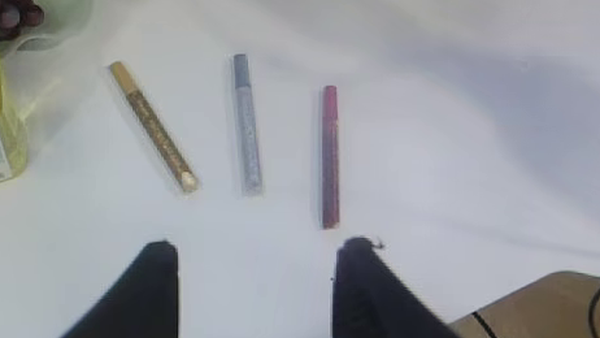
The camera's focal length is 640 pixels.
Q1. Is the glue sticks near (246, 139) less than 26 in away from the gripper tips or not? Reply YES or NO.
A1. YES.

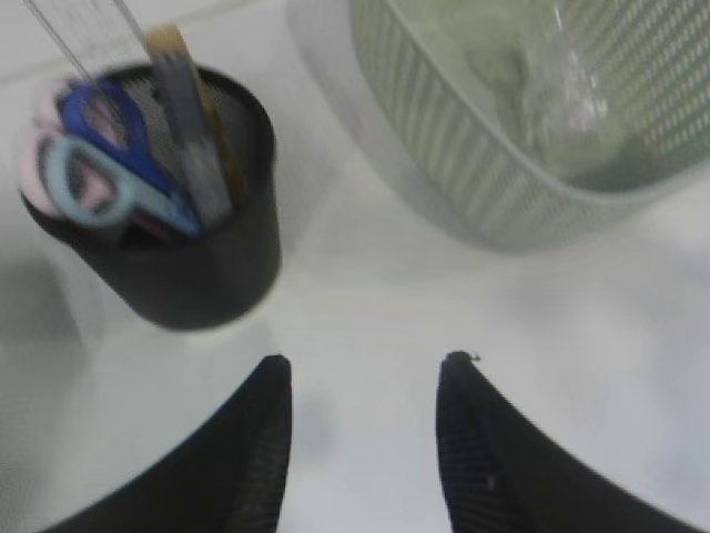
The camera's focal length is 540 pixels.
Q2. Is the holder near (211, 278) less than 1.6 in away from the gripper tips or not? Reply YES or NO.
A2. NO.

